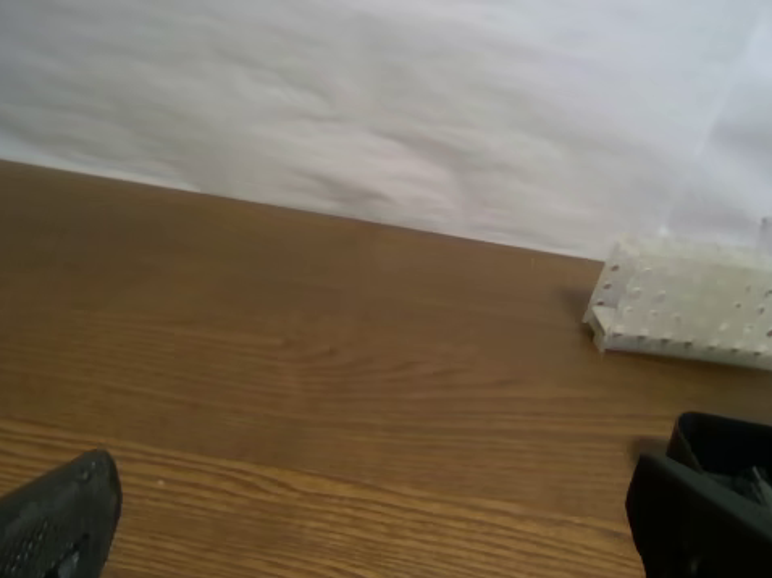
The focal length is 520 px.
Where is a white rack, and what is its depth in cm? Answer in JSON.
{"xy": [704, 302], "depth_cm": 44.1}
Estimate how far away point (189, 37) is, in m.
0.550
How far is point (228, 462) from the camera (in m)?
0.303
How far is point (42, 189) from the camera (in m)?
0.580
